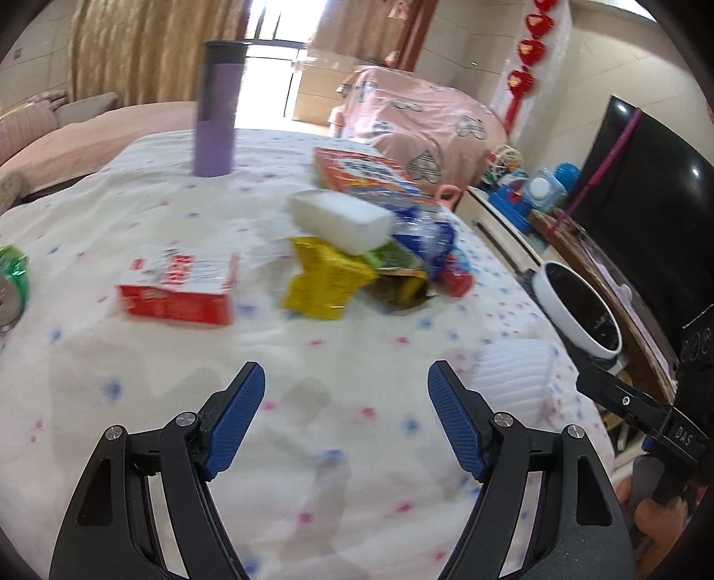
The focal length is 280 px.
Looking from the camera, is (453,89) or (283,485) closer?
(283,485)

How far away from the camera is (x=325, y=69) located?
249.7 centimetres

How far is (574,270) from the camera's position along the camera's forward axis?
0.770m

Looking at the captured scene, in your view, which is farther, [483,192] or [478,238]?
[483,192]

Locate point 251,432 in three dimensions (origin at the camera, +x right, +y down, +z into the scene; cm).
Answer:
(-5.2, 7.9, 13.5)

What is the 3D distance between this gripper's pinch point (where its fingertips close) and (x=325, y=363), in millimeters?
53

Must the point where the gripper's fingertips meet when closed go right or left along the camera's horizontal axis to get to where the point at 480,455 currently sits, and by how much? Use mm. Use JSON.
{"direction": "right", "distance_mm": 40}

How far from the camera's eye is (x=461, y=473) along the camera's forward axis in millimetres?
140

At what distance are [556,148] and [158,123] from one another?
2.184 metres

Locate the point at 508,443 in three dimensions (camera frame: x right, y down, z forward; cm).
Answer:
(4.7, 4.3, 6.0)

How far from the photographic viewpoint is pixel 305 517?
4.22 inches

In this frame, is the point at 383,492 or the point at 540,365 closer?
the point at 383,492

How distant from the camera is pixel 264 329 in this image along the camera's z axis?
18.8cm

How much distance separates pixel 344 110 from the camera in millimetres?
1725

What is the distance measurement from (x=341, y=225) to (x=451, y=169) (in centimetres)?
145.4

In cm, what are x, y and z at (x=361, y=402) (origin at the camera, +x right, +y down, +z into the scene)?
(1.2, 7.0, 16.6)

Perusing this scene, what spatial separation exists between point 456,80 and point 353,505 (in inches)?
107.26

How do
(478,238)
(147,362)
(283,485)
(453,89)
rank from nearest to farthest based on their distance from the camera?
(283,485), (147,362), (478,238), (453,89)

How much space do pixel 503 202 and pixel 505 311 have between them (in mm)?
1149

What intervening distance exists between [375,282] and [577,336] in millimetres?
282

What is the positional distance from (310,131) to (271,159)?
278.8 cm

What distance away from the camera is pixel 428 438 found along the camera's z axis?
6.14 inches

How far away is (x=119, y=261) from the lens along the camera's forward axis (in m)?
0.188

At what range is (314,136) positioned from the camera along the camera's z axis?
564 mm

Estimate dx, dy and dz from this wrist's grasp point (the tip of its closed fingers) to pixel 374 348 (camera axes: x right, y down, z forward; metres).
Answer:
(0.023, 0.006, 0.069)

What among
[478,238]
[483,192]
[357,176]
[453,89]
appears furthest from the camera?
[453,89]

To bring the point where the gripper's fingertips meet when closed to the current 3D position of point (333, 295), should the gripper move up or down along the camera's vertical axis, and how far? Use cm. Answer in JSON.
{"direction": "up", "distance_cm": 3.3}
